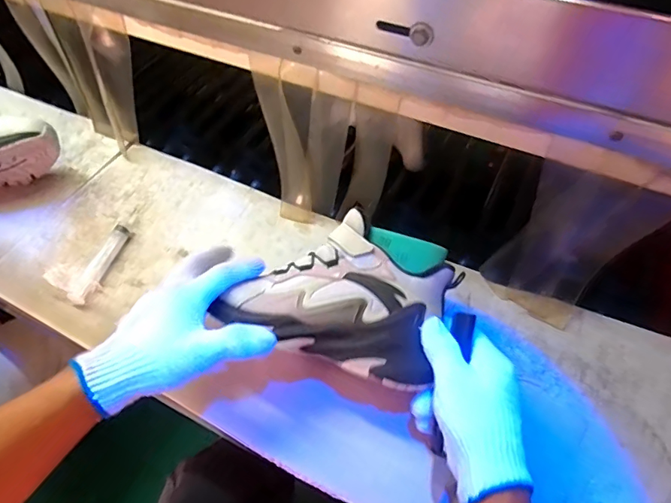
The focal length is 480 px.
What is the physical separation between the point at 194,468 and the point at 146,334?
0.31 meters

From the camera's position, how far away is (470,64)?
0.70 meters

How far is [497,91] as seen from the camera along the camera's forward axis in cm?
43.3

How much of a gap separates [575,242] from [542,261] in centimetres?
4.1

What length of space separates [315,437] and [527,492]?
203 mm

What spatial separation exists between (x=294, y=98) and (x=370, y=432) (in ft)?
1.22

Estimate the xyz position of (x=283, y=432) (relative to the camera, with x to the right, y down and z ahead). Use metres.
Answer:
(-0.052, 0.183, 0.484)

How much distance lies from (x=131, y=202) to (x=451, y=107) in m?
0.47

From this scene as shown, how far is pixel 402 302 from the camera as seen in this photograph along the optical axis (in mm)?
458

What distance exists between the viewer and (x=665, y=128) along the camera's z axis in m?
0.38

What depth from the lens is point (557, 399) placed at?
501 mm

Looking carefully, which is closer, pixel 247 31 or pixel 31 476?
pixel 31 476

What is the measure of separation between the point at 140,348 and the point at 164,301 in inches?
1.95

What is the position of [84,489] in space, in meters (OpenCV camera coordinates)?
(-0.553, 0.525, 1.056)

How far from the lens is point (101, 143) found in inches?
30.64

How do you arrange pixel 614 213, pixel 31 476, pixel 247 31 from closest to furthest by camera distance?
pixel 31 476, pixel 614 213, pixel 247 31

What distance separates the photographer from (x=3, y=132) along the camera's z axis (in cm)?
63.6

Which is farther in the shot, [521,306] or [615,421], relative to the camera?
[521,306]

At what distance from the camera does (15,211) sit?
2.292ft

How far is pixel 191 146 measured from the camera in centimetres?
83.0

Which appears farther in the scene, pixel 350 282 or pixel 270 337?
pixel 350 282

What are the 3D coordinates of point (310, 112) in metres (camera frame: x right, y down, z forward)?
(-0.029, -0.160, 0.551)

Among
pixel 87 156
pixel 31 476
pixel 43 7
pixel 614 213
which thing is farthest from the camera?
pixel 87 156
